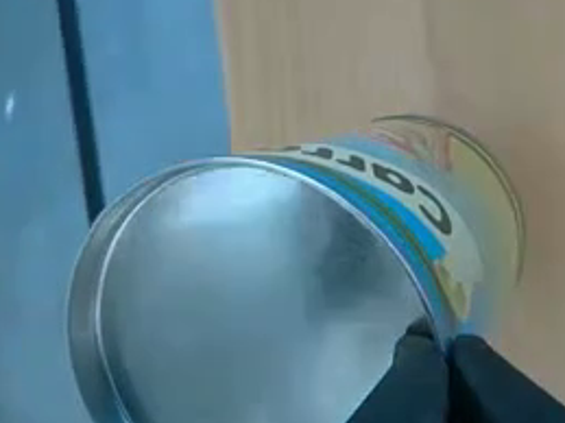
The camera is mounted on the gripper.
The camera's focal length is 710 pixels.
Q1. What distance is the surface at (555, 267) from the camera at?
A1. Roughly 0.215m.

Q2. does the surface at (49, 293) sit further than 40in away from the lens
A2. Yes

